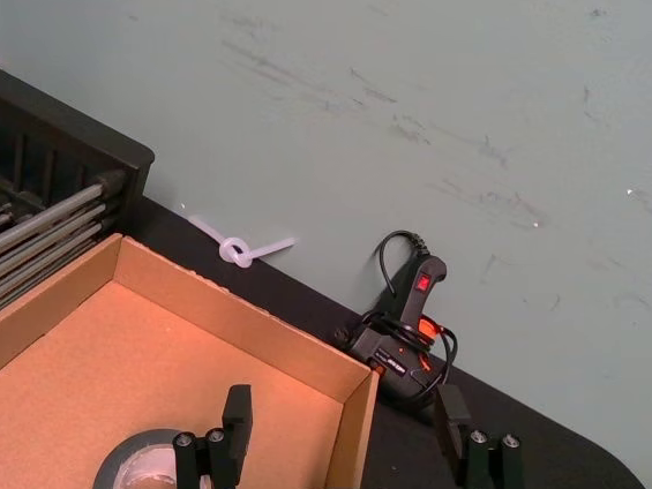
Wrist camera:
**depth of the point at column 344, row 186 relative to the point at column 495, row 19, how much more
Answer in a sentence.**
Subtracting the depth of the point at column 495, row 19 from that of the point at column 344, row 186 gives 2.9 in.

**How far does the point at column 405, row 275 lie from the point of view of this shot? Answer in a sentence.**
The range from the camera to the point at column 405, row 275 is 14.1 in.

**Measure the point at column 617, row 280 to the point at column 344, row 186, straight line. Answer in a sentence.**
The point at column 344, row 186 lies at a distance from the point at column 617, row 280 of about 8.6 in.

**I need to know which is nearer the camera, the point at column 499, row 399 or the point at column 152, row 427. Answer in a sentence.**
Between the point at column 499, row 399 and the point at column 152, row 427, the one more in the foreground is the point at column 152, row 427.

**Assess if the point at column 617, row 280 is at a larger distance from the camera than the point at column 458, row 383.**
No

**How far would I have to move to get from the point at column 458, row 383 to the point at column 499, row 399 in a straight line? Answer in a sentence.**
The point at column 458, row 383 and the point at column 499, row 399 are 1.6 in apart.

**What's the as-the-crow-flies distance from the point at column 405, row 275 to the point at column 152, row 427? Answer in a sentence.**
The distance of the point at column 405, row 275 from the point at column 152, row 427 is about 8.2 in.

